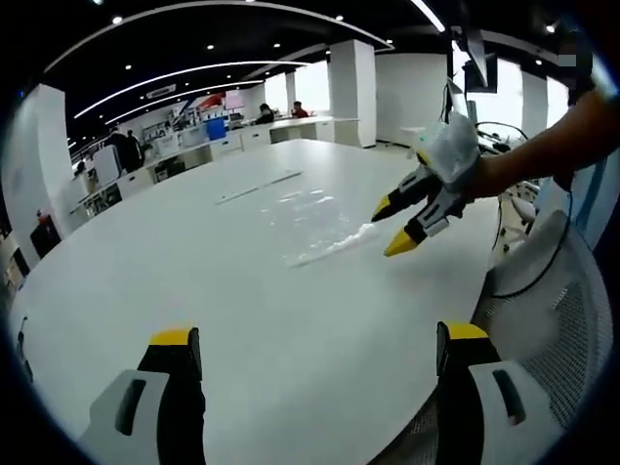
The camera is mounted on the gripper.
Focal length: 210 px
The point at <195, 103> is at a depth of 5107mm.
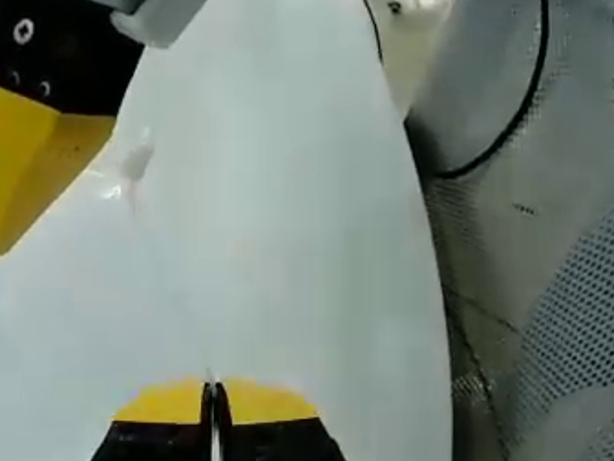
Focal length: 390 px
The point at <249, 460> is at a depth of 70mm.
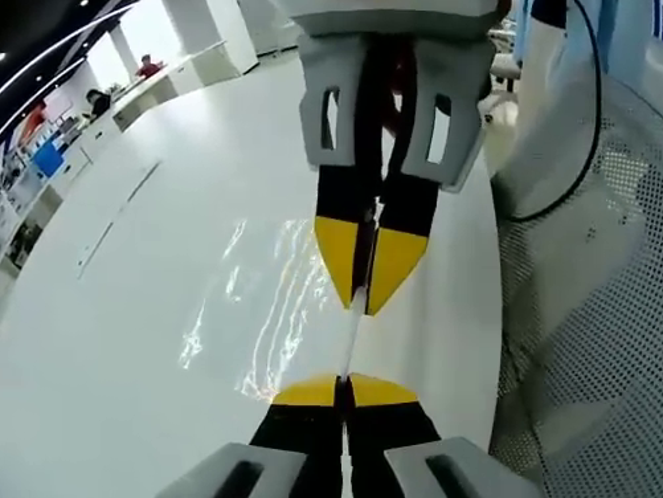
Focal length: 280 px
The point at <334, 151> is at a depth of 111mm.
